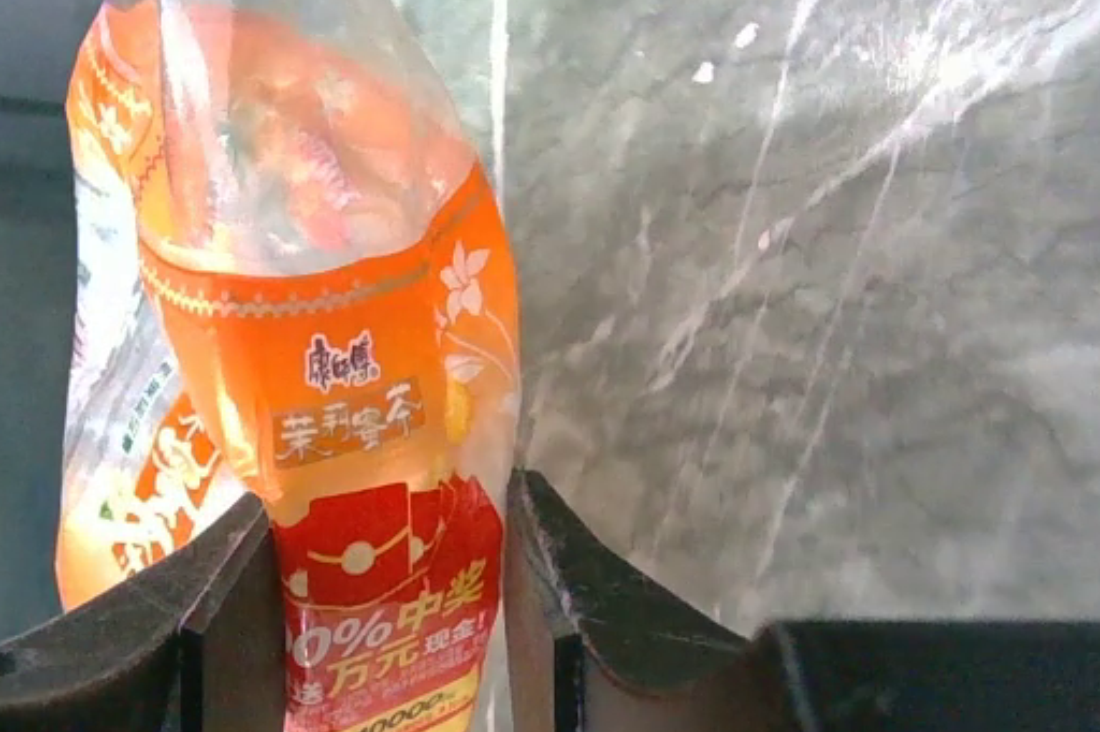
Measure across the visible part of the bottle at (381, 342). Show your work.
Real size ≈ 4.8 cm
Edge pixels: (183, 385), (517, 313)
Apparent size = √((517 - 183)² + (385 - 313)²) = 342 px
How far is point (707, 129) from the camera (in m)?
0.174
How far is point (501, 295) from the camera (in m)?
0.134
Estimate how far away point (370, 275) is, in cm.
11.6
